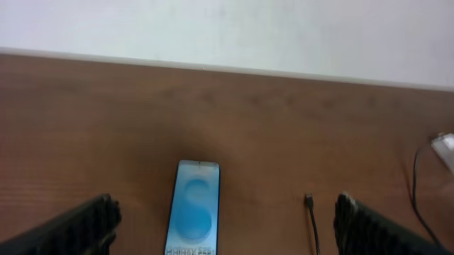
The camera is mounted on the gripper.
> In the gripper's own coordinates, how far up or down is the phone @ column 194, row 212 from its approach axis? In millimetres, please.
Move the gripper 204 mm down.
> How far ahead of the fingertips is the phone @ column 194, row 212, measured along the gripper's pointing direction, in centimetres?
Around 19.2 cm forward.
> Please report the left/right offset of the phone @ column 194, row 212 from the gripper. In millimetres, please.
Estimate: 53 mm left.
